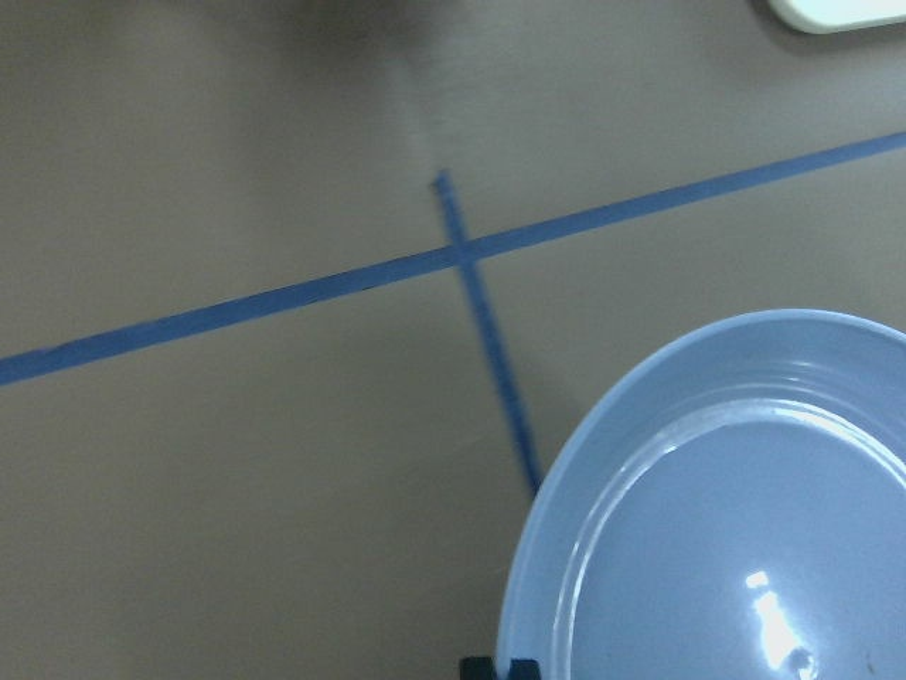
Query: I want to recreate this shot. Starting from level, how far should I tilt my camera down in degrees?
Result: 70 degrees
